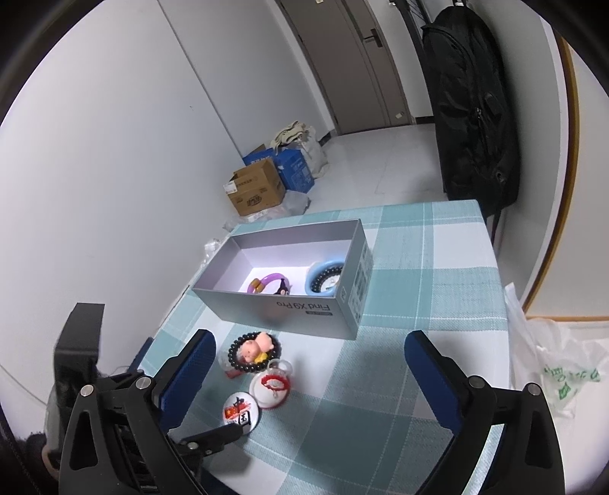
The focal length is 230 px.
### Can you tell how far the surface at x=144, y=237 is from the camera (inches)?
33.7 inches

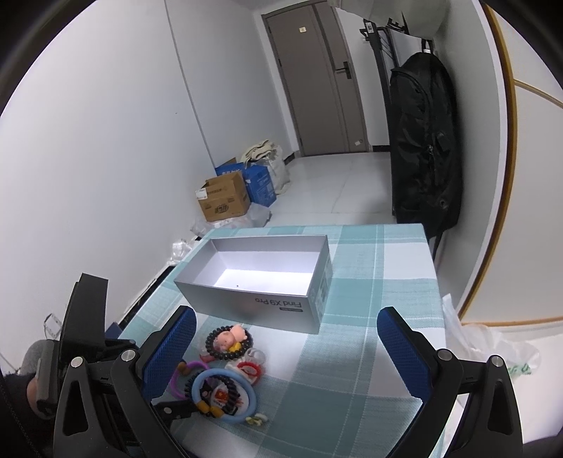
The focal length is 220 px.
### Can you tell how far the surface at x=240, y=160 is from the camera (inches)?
60.7 inches

